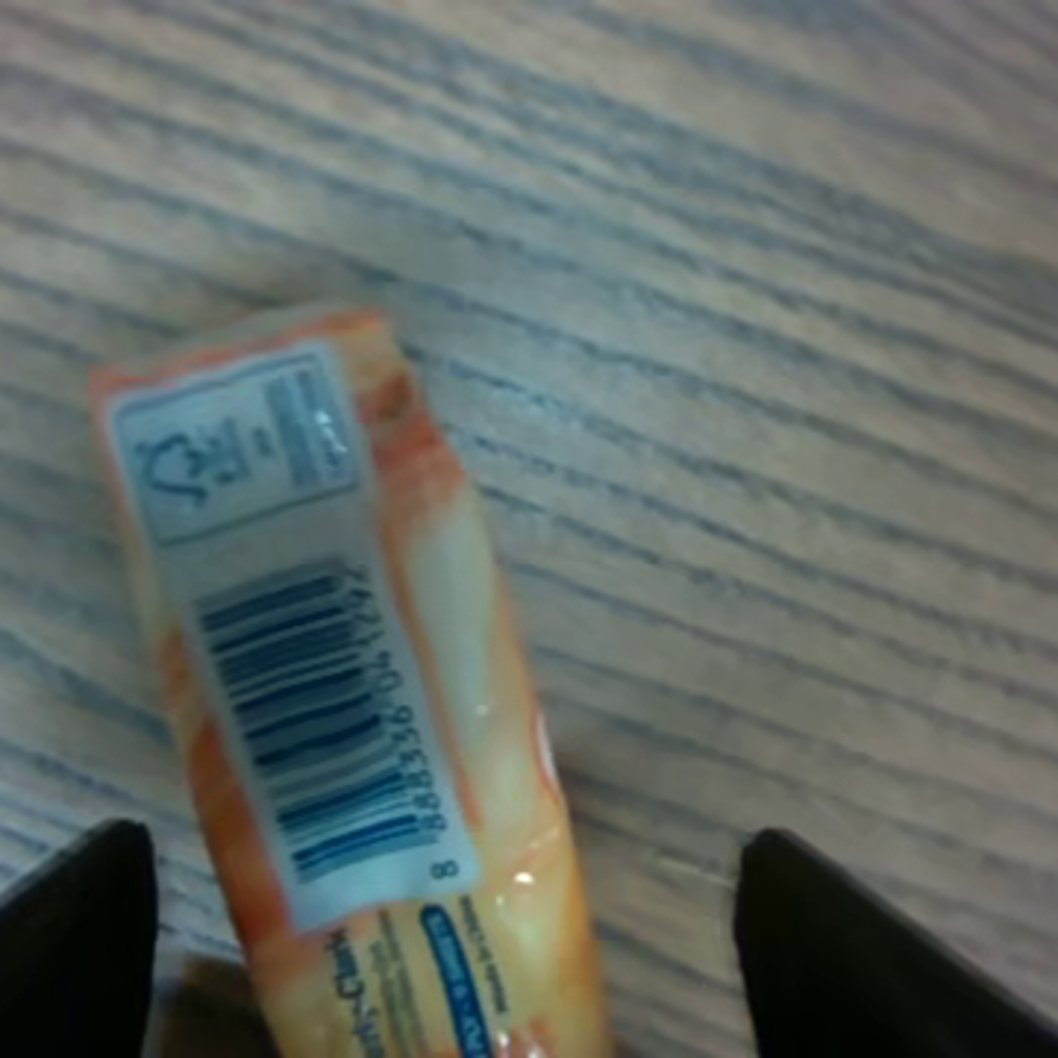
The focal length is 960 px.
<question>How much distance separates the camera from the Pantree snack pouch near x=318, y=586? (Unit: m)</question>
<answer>0.069 meters.</answer>
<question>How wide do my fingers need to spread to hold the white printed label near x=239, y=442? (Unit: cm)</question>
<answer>1.6 centimeters.</answer>
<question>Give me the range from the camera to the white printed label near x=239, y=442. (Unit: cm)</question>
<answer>6.8 centimeters.</answer>
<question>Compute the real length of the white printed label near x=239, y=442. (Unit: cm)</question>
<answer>4.2 centimeters.</answer>
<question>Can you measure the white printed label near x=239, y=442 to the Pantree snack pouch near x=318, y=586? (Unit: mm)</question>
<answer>12 millimeters.</answer>
